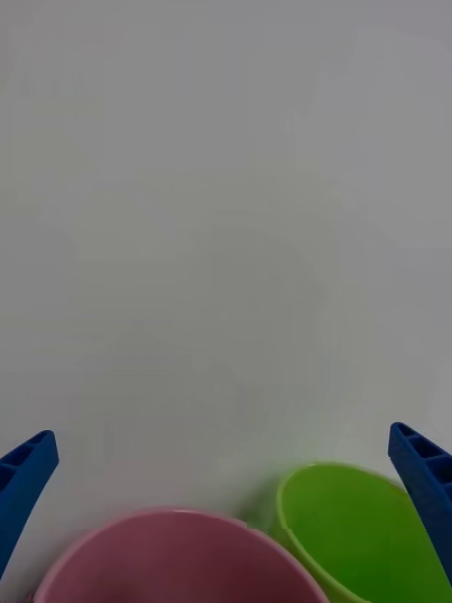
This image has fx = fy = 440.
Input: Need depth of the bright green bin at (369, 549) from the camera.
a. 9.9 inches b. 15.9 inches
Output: b.
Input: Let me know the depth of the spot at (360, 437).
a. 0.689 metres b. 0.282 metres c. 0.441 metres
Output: c.
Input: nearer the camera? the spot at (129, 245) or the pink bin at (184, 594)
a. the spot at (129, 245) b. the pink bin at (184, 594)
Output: a.
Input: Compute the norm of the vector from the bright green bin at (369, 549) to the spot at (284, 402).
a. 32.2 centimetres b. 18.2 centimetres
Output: b.
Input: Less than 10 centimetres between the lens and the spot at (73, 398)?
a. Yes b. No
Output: b.
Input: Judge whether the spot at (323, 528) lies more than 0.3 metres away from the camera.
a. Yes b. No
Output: a.
